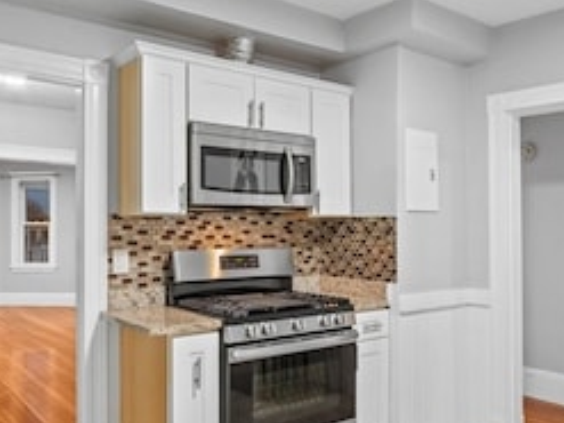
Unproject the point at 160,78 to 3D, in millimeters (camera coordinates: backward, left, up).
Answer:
(-3036, 561, 636)

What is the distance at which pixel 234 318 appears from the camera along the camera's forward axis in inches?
110

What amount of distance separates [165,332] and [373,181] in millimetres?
1541

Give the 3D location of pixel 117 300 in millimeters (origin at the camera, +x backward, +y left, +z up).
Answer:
(-3212, 820, -464)

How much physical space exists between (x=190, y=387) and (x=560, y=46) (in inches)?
104

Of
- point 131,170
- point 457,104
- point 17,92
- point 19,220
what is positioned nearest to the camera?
point 131,170

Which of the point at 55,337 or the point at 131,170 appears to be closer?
the point at 131,170

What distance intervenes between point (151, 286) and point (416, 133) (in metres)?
1.72

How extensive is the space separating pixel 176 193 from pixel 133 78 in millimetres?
591

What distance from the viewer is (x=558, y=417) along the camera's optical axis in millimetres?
3912

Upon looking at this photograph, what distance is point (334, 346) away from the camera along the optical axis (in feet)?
10.2

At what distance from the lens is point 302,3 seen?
132 inches

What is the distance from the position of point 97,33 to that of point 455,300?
2.49 metres

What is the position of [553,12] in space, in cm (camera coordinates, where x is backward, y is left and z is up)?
(-325, -154, 111)

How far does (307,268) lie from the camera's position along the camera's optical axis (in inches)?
155

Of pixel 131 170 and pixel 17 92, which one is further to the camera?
pixel 17 92

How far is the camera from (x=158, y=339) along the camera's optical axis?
274 centimetres

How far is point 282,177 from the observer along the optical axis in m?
3.37

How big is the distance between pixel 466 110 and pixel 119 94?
81.1 inches

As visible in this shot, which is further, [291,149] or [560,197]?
[560,197]

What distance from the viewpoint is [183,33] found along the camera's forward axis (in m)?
3.37

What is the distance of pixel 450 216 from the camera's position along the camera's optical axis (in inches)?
143

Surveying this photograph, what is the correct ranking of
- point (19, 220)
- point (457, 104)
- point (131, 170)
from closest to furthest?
point (131, 170), point (457, 104), point (19, 220)
